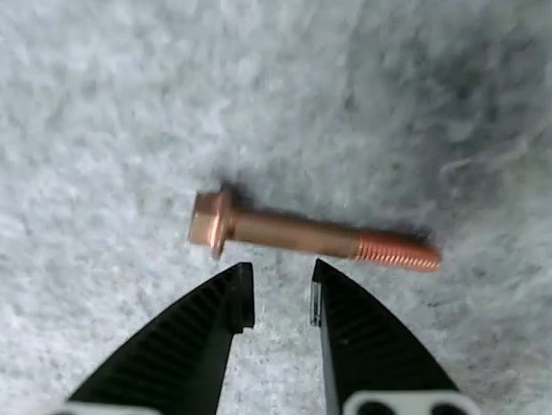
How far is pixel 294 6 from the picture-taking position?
3.81 inches

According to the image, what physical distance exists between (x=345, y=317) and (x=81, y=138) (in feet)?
0.265

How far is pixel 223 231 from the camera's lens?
12.4 cm

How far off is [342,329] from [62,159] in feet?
0.278

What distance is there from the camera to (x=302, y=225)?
13.1 cm

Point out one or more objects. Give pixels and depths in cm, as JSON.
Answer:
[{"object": "copper bolt", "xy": [311, 233], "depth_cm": 13.1}]

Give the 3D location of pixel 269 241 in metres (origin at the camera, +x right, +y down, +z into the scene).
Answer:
(-0.002, 0.010, 0.131)

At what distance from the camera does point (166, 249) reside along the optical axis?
0.453 feet

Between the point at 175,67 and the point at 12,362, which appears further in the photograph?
the point at 12,362

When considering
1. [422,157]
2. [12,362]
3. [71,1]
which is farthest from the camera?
[12,362]

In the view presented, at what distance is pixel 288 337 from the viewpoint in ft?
0.555

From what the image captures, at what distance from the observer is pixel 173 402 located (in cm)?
8.2

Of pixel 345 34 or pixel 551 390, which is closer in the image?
pixel 345 34

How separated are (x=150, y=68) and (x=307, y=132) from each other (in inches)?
1.67

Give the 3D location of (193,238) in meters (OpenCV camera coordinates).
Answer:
(-0.024, 0.009, 0.126)

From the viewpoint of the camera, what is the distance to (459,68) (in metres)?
0.108

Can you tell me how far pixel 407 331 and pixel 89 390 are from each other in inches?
2.66

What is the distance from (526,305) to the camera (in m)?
0.163
